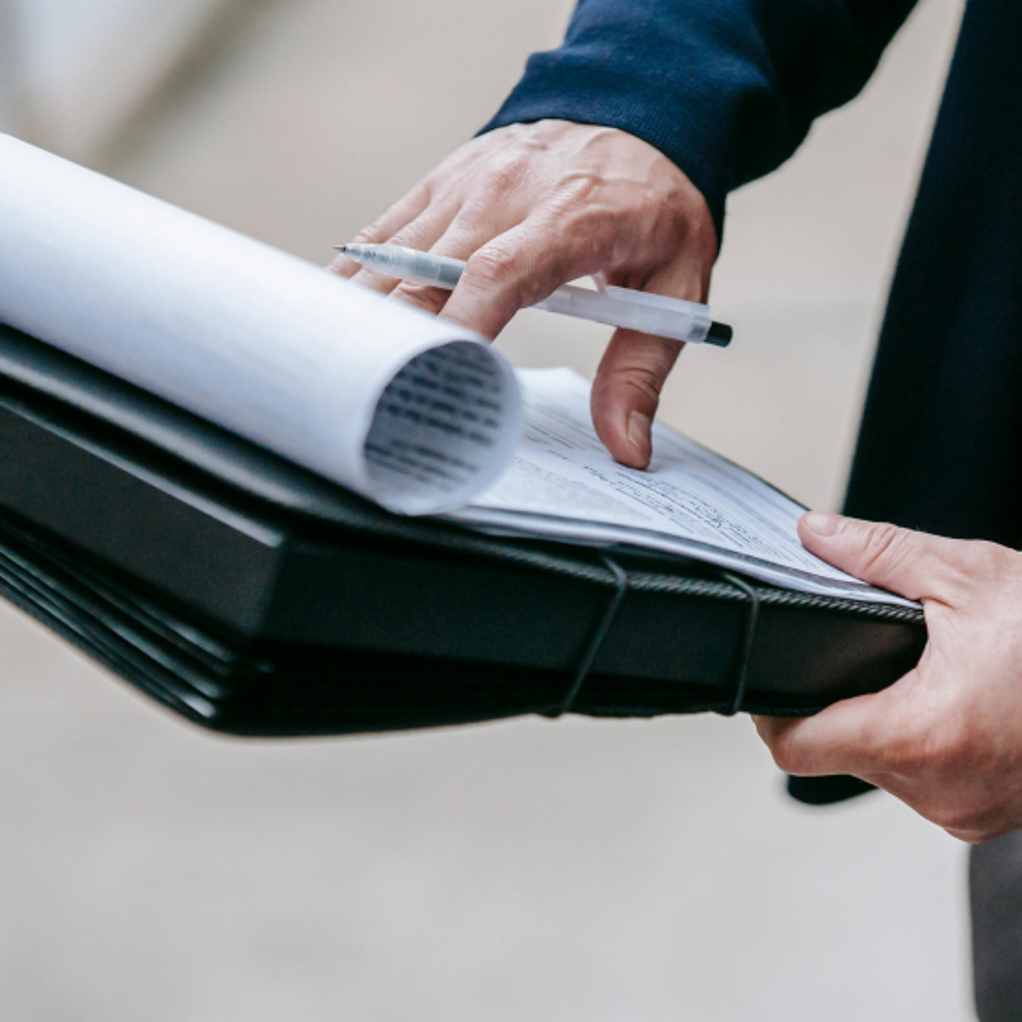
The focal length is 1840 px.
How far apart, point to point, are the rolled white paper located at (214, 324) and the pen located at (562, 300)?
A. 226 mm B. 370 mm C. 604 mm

A.

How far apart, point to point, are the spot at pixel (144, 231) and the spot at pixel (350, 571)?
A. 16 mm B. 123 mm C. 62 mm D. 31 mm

B.

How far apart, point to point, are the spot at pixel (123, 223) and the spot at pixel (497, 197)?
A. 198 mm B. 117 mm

A.

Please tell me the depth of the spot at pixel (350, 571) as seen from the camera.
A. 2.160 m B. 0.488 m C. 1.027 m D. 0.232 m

B.

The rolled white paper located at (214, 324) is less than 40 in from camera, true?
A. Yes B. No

A.

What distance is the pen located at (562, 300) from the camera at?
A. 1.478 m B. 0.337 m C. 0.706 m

C.

